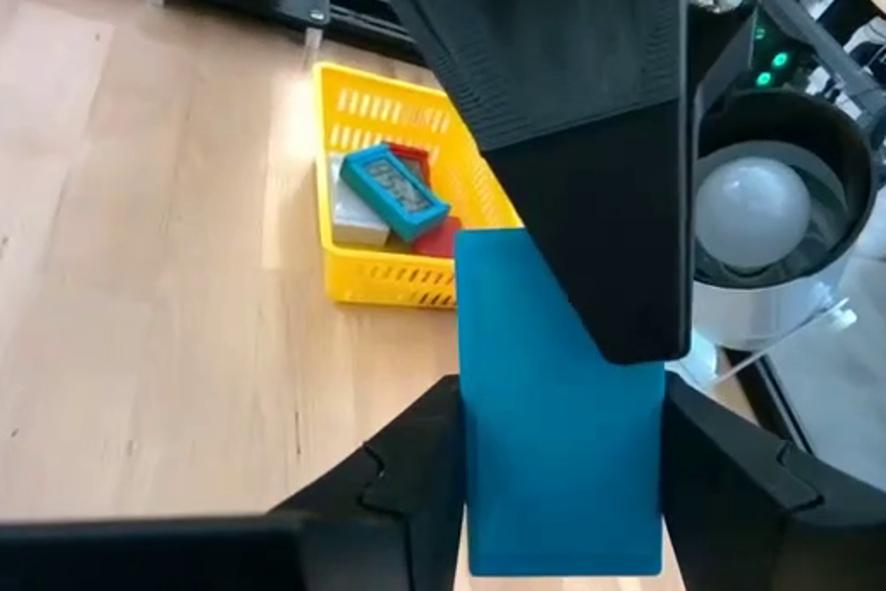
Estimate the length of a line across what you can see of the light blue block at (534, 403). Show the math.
Physical size ≈ 3.3 cm
Endpoints: (465, 407), (664, 398)
Size in the image = √((664 - 465)² + (407 - 398)²) = 199 px
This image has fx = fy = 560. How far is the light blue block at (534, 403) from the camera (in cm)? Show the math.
Distance from the camera = focal length × physical size / size in the image = 560 × 3.3 / 199 = 9.3 cm
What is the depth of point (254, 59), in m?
0.398
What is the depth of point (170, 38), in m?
0.373
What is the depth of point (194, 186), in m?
0.312
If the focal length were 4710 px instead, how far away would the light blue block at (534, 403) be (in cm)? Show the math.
Distance from the camera = focal length × physical size / size in the image = 4710 × 3.3 / 199 = 78.1 cm
